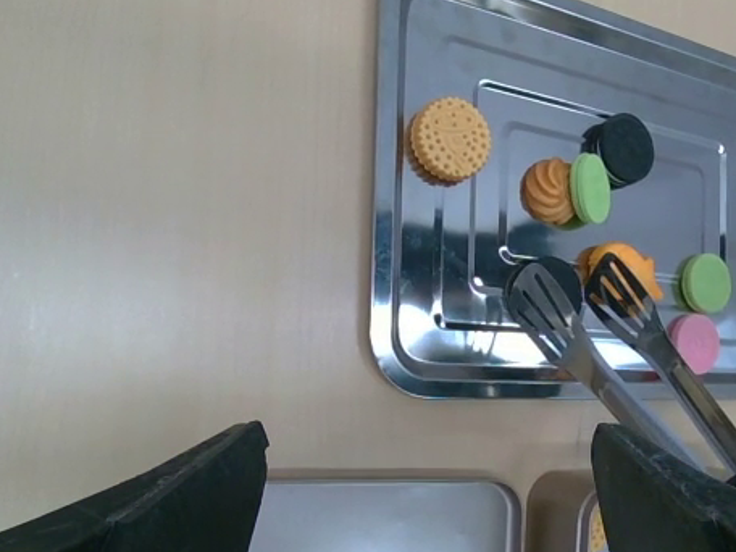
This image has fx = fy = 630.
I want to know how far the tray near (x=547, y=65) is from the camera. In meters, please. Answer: It's roughly 0.409 meters from the lens.
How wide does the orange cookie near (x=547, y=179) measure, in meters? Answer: 0.029 meters
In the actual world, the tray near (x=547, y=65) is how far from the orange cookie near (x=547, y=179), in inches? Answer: ~3.2 inches
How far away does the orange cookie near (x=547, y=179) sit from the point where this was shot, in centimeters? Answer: 39.3 centimeters, roughly.
